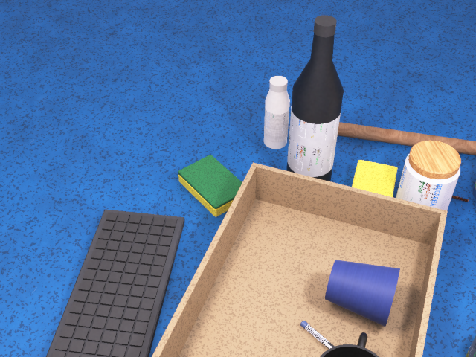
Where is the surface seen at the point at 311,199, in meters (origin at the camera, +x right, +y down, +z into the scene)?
(0.115, 0.033, 0.968)

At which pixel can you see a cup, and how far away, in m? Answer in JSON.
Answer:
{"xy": [363, 288], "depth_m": 0.802}

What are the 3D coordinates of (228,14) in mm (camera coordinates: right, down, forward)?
(-22, -387, 1451)

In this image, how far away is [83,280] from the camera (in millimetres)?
878

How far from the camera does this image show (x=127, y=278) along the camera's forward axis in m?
0.881

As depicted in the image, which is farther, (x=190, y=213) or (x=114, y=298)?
(x=190, y=213)

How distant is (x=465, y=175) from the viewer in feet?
3.466

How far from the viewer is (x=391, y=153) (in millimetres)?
1098

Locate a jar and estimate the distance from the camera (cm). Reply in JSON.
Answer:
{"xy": [430, 175], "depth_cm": 89.0}

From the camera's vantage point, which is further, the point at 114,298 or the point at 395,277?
the point at 114,298

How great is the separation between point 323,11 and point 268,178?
0.649 metres

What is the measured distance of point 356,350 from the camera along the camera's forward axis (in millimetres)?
737

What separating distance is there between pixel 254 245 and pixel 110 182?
0.280 m

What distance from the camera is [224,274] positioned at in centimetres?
90.4

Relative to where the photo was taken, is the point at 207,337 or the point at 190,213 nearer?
the point at 207,337

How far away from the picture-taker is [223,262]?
35.98 inches

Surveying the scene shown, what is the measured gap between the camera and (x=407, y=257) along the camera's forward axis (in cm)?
92.5

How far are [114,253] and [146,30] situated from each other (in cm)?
65.9
